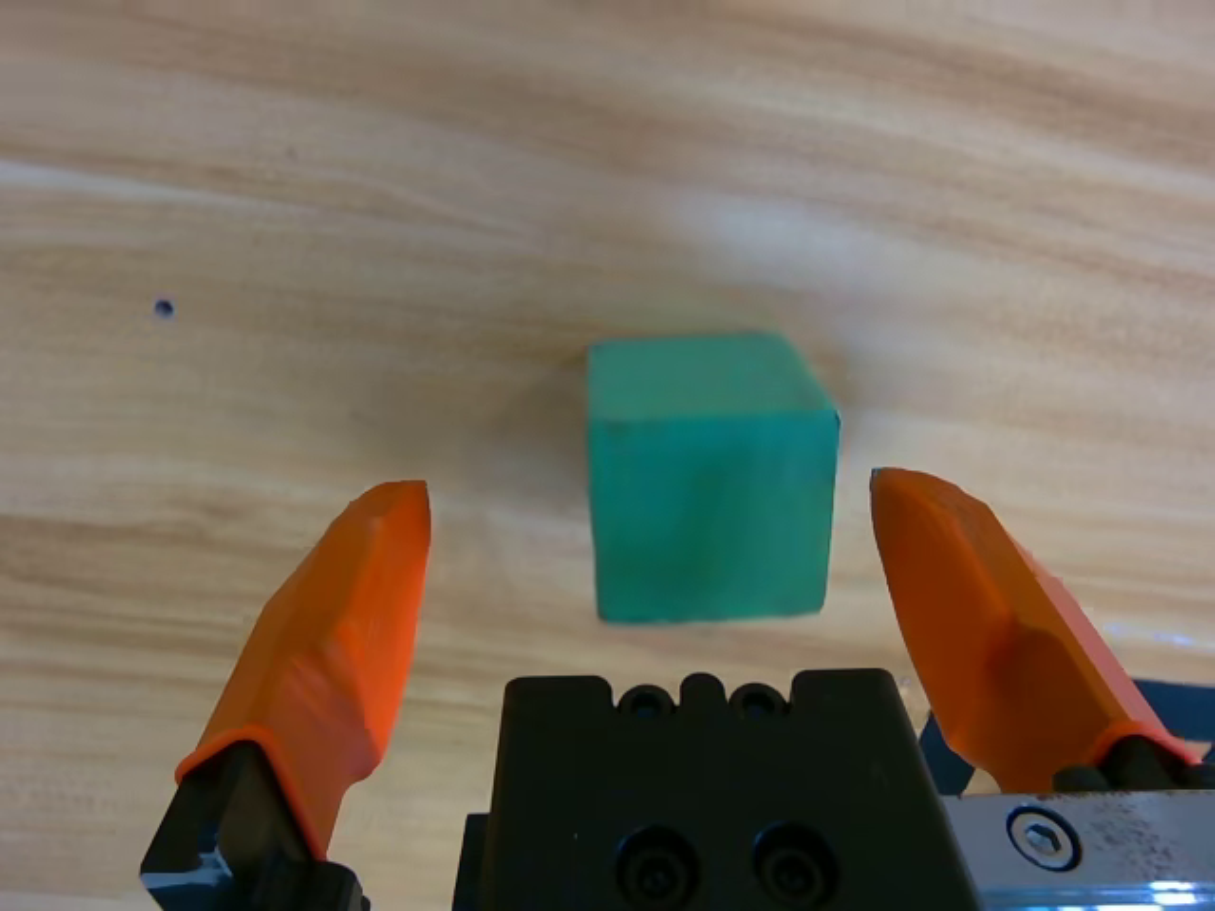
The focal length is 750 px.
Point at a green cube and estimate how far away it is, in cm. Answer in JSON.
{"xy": [710, 473], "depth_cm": 11.9}
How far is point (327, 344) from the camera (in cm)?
15.1
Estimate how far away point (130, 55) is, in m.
0.13
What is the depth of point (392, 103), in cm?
13.2
